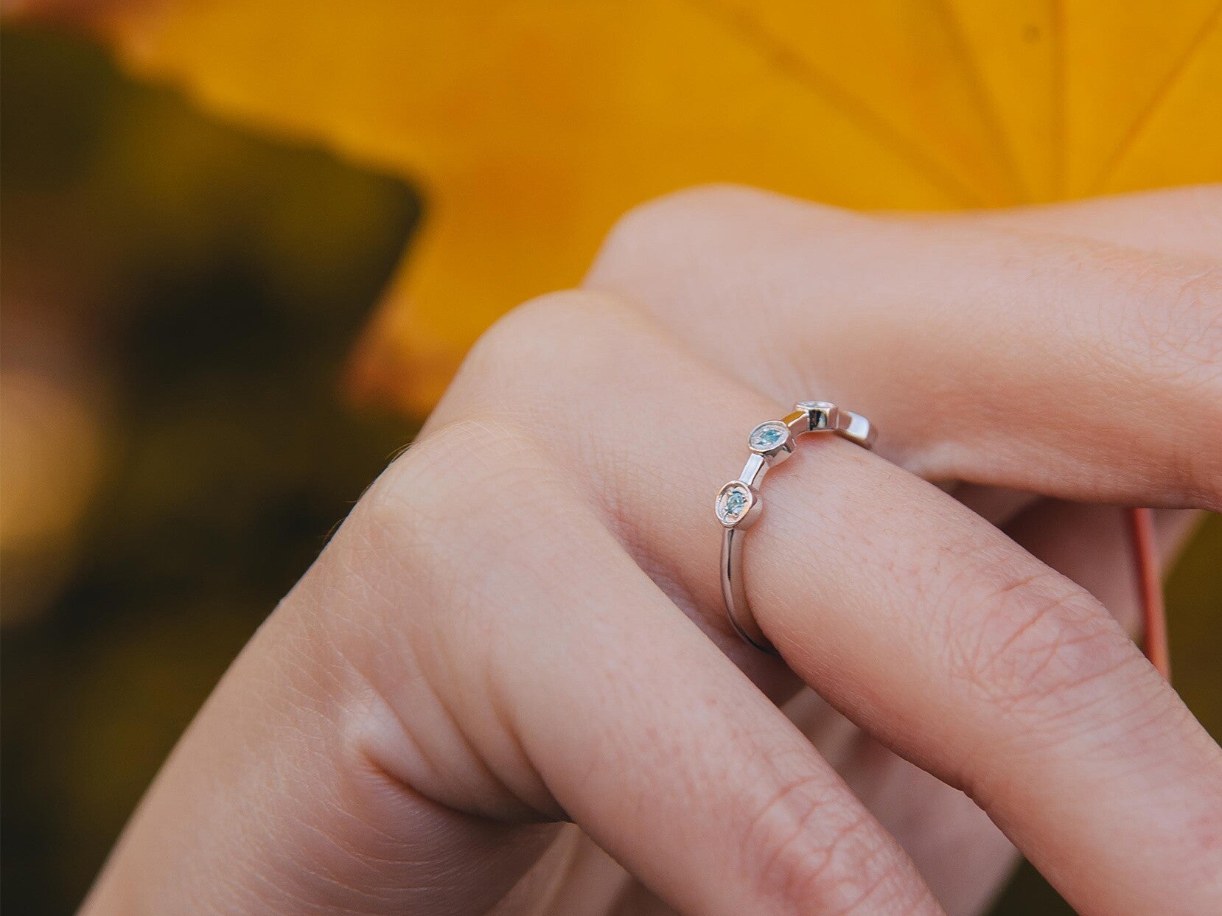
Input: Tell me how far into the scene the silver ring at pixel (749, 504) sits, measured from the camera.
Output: Approximately 11.9 centimeters.
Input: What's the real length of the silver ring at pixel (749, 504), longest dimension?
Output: close to 1.8 centimeters
